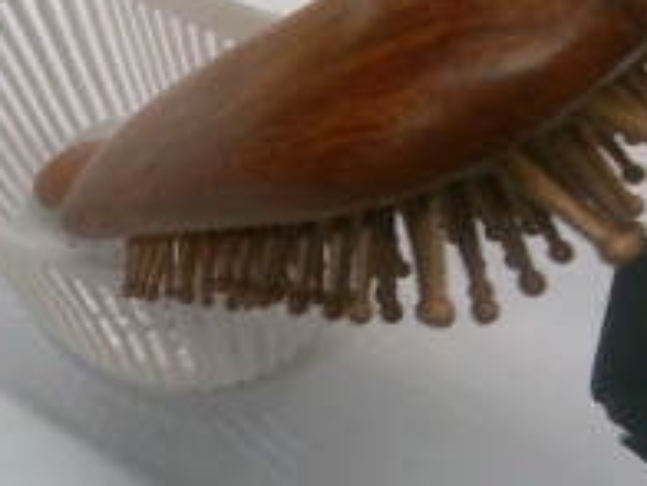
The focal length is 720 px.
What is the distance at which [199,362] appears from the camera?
0.695 feet

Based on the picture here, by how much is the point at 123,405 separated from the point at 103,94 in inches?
4.33

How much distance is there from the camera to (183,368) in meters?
0.214

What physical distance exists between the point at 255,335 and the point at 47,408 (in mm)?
82

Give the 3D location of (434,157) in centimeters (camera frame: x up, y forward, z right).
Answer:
(0.9, 7.5, 1.1)

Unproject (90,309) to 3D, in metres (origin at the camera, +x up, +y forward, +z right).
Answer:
(-0.018, 0.185, -0.062)

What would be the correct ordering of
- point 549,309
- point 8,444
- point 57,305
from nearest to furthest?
point 57,305 → point 8,444 → point 549,309

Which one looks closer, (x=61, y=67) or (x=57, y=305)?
(x=57, y=305)

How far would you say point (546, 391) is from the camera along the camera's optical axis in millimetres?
240

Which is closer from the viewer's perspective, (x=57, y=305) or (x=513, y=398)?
(x=57, y=305)

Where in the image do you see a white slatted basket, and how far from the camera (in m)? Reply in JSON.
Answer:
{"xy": [24, 74], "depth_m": 0.233}

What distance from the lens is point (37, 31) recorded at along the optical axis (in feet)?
0.758

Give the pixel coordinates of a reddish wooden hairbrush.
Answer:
(453, 74)

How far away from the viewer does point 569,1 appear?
7.0 cm

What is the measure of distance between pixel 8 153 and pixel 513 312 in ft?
0.586

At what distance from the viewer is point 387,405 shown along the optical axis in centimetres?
23.6

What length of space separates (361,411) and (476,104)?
175 mm

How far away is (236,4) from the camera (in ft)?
0.626

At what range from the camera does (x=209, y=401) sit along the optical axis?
0.234 m
